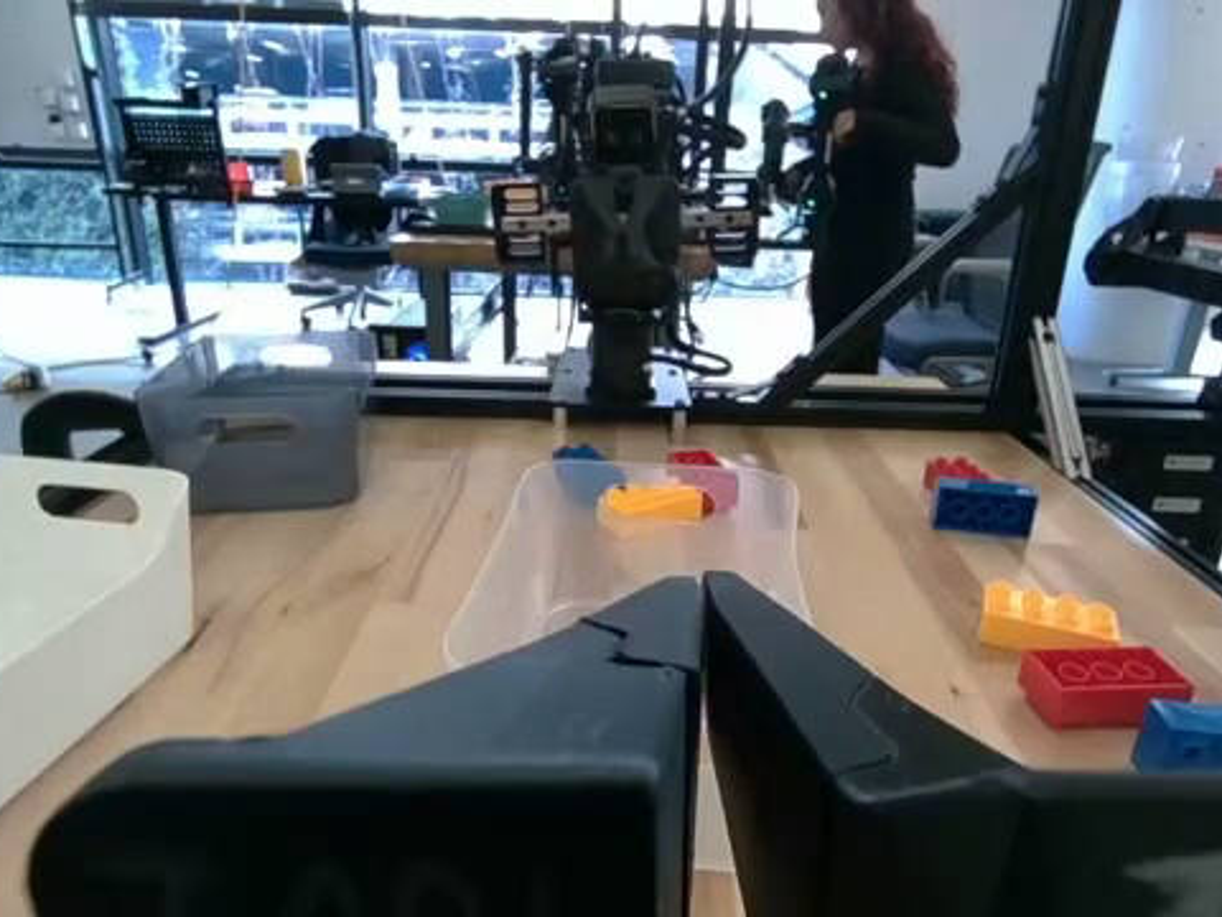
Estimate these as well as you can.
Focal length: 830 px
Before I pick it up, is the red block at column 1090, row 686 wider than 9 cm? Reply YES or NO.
NO
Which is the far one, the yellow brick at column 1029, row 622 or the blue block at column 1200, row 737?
It would be the yellow brick.
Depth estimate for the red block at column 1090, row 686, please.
I'd say 37.4 cm.
